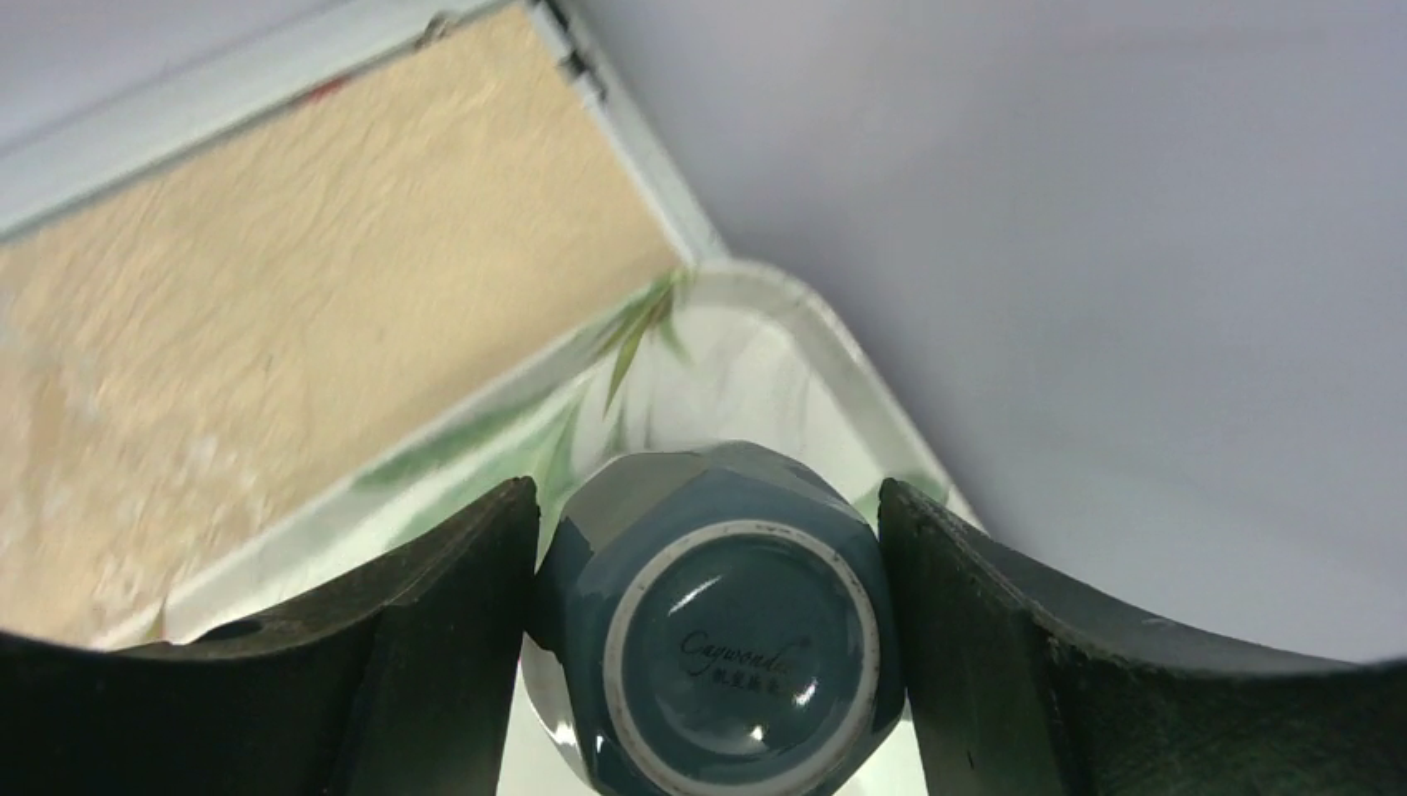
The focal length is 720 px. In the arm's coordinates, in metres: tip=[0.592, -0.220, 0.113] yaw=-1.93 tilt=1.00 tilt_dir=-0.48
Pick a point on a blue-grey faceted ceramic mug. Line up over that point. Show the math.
Blue-grey faceted ceramic mug: at (722, 639)
Going straight down, the gripper lands at: (707, 535)
Offset right in the image ≈ -0.006 m (measured in the arm's xy plane; from this camera angle, the point appears right of the landing spot)
Offset up in the image ≈ -0.015 m
Image right, in the arm's axes = (cos(yaw), sin(yaw)) = (cos(-1.93), sin(-1.93)) = (-0.352, -0.936)
Image up, in the arm's axes = (-sin(yaw), cos(yaw)) = (0.936, -0.352)
Move = offset right × image right + offset up × image up = -0.006 × (-0.352, -0.936) + (-0.015) × (0.936, -0.352) = (-0.012, 0.011) m
New position = tip + move = (0.592, -0.220) + (-0.012, 0.011) = (0.580, -0.209) m
Length of the move = √((-0.012)² + 0.011²) = 0.016 m
Lined up to begin with (within 0.02 m)? 0.016 < 0.02, so yes
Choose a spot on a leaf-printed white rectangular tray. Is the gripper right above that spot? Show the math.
Leaf-printed white rectangular tray: at (780, 324)
Going straight down, the gripper lands at: (707, 535)
Offset right in the image ≈ 0.038 m
Offset up in the image ≈ 0.069 m
Image right, in the arm's axes = (cos(yaw), sin(yaw)) = (cos(-1.93), sin(-1.93)) = (-0.352, -0.936)
Image up, in the arm's axes = (-sin(yaw), cos(yaw)) = (0.936, -0.352)
Move = offset right × image right + offset up × image up = 0.038 × (-0.352, -0.936) + 0.069 × (0.936, -0.352) = (0.051, -0.060) m
New position = tip + move = (0.592, -0.220) + (0.051, -0.060) = (0.643, -0.280) m
Length of the move = √(0.051² + (-0.060)²) = 0.079 m
Lined up (within 0.02 m)? 0.079 ≥ 0.02, so no
